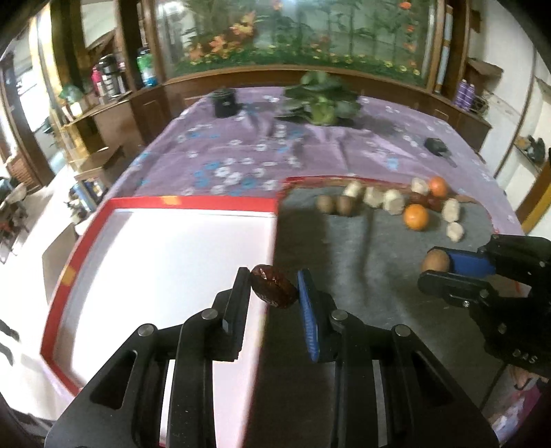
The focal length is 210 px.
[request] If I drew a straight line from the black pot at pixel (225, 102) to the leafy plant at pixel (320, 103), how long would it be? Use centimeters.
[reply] 22.1 cm
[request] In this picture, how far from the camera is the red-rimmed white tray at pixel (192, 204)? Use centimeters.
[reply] 24.5 cm
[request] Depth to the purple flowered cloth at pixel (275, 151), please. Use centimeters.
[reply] 34.5 cm
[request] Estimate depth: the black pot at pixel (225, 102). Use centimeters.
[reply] 42.8 cm
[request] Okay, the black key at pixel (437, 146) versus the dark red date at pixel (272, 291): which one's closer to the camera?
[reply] the dark red date
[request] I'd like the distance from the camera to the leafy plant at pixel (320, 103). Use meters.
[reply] 0.363 m
